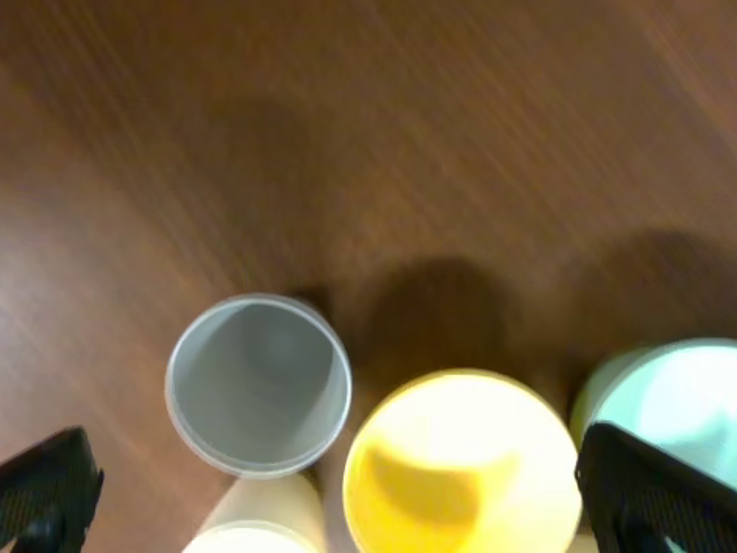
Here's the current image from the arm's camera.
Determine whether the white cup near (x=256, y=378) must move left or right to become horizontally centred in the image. right
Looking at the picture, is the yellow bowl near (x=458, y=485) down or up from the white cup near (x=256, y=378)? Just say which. down
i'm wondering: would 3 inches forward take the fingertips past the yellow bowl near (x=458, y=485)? no
